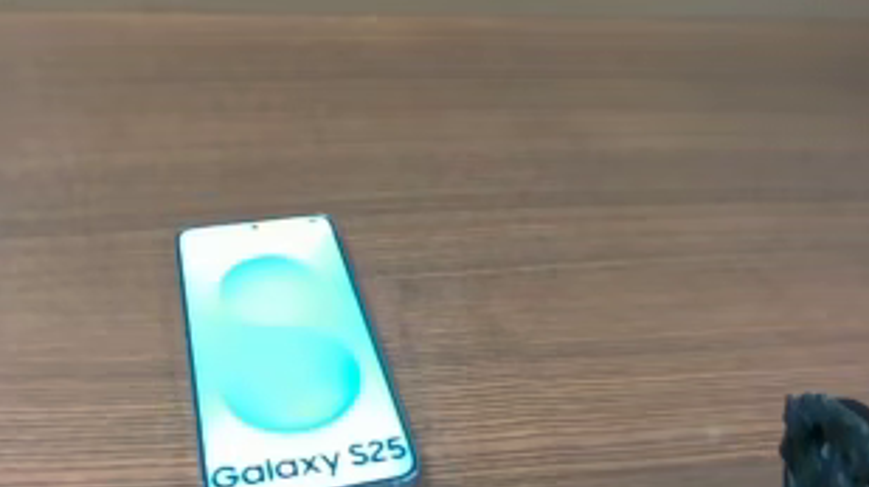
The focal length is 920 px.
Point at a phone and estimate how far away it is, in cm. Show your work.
Pixel: (305, 437)
Edges: (193, 377), (380, 358)
Apparent size = √((380 − 193)² + (377 − 358)²) = 188 px
Actual size ≈ 6.7 cm
Distance from the camera = focal length × actual size ÷ apparent size = 920 × 6.7 ÷ 188 = 32.8 cm
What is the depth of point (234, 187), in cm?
43.7
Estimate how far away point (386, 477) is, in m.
0.290
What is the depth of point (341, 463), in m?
0.294
